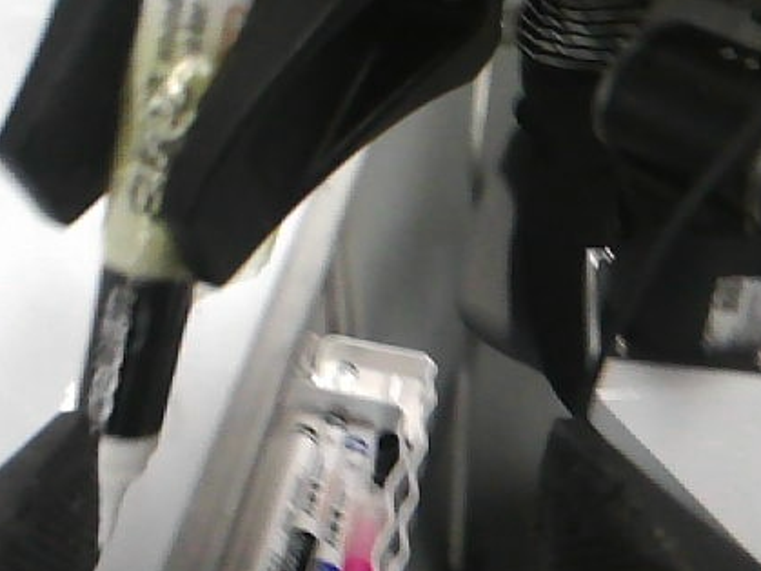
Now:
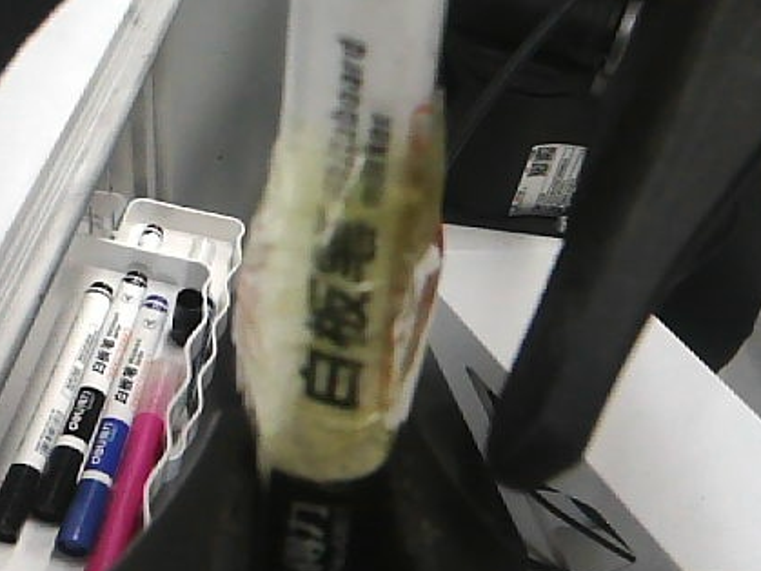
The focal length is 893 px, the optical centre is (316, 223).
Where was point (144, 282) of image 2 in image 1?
[343, 423]
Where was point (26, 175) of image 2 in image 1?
[246, 338]
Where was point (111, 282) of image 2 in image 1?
[314, 424]
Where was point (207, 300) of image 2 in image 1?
[404, 442]
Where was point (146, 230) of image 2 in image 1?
[340, 368]
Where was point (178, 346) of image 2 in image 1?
[379, 488]
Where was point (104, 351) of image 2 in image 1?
[312, 493]
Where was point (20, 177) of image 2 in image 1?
[242, 340]
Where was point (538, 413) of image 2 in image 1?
moved
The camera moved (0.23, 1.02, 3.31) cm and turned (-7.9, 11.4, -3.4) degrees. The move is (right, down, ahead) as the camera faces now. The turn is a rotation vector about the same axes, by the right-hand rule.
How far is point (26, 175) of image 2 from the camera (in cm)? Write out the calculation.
In image 1: (246, 338)
Lens distortion: small
Without the rotation = (246, 338) rotated by (7.9, -11.4, 3.4) degrees = (60, 206)
Disparity in x = 60 - 26 = 34 px
Pixels from centre = 60 - 316 = -256 px
Depth = (focal length × move right - pixels from centre × move ahead) / disparity = (893 × 0.23 - (-256) × 3.31) / 34 = (205.39 - (-847.36)) / 34 = 1052.75 / 34 = 31.0 cm
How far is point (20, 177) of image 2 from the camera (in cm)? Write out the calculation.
In image 1: (242, 340)
Lens distortion: small
Without the rotation = (242, 340) rotated by (7.9, -11.4, 3.4) degrees = (55, 208)
Disparity in x = 55 - 20 = 35 px
Pixels from centre = 55 - 316 = -261 px
Depth = (focal length × move right - pixels from centre × move ahead) / disparity = (893 × 0.23 - (-261) × 3.31) / 35 = (205.39 - (-863.91)) / 35 = 1069.3 / 35 = 30.6 cm
